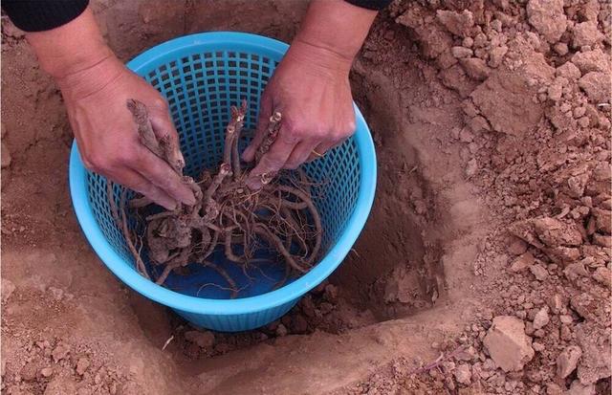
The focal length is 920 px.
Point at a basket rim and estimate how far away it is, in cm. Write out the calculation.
Position in the image: (247, 301)
Endpoints: (75, 207), (373, 201)
Apparent size = √((373 − 75)² + (207 − 201)²) = 298 px
Physical size ≈ 29.9 cm
Distance from the camera = focal length × physical size / apparent size = 920 × 29.9 / 298 = 92.3 cm
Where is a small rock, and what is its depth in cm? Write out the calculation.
Position in the image: (509, 343)
Endpoints: (498, 316), (518, 369)
Apparent size = √((518 − 498)² + (369 − 316)²) = 57 px
Physical size ≈ 5.7 cm
Distance from the camera = focal length × physical size / apparent size = 920 × 5.7 / 57 = 92.0 cm
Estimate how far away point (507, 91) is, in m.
1.008
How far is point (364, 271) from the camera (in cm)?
115.2
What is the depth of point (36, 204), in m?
1.021
